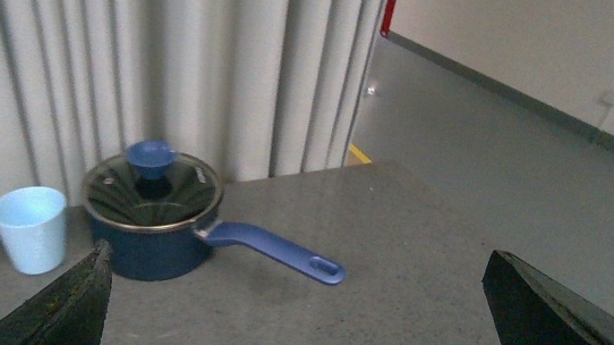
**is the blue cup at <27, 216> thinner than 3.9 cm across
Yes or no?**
No.

